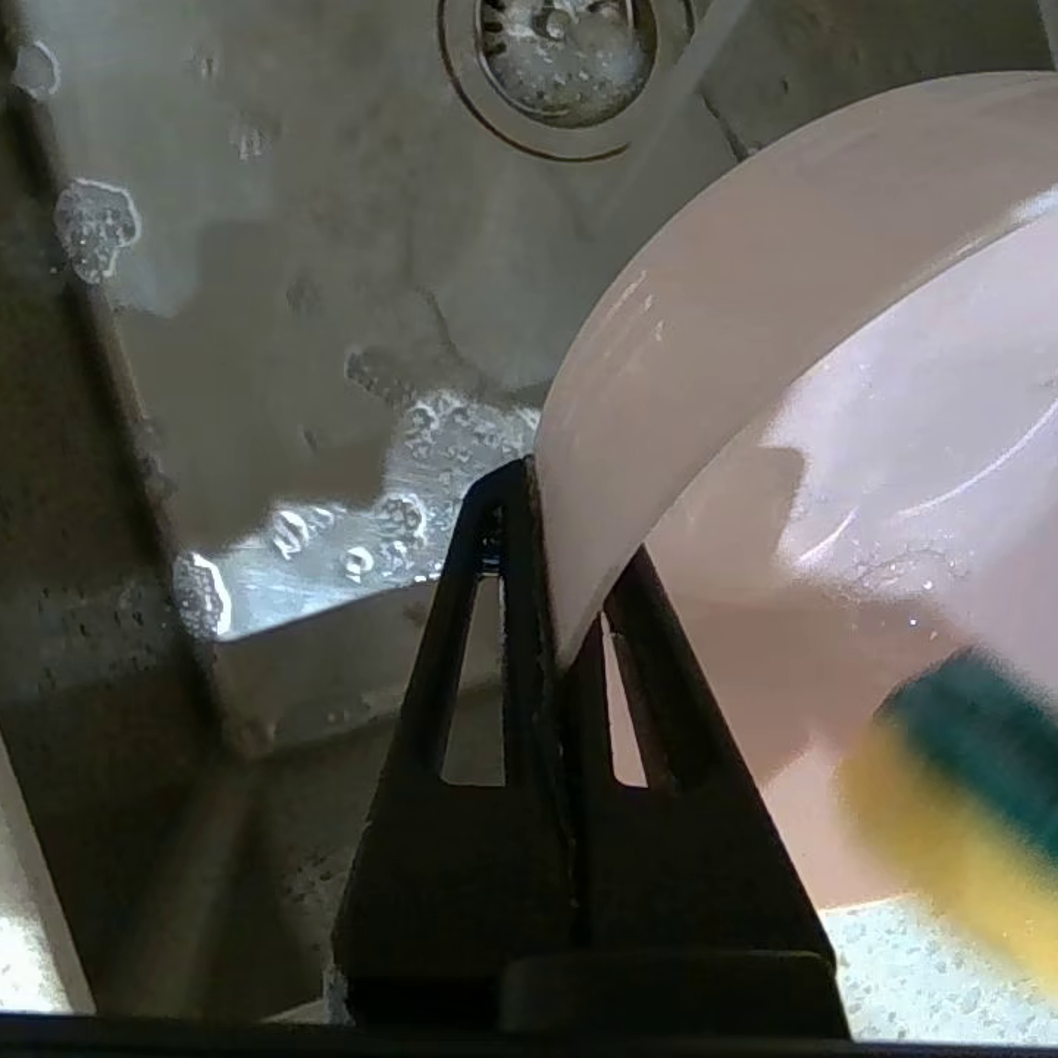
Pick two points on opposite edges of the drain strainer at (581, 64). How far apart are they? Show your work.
Actual size ≈ 8.2 cm
Opposite edges: (482, 64), (653, 64)
Size in pixels = 653 - 482 = 171 px
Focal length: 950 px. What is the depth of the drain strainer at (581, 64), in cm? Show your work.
Depth = focal length · actual size / size in pixels = 950 · 8.2 / 171 = 45.6 cm
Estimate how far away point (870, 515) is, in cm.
16.0
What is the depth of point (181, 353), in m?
0.413
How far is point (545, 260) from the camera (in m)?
0.438
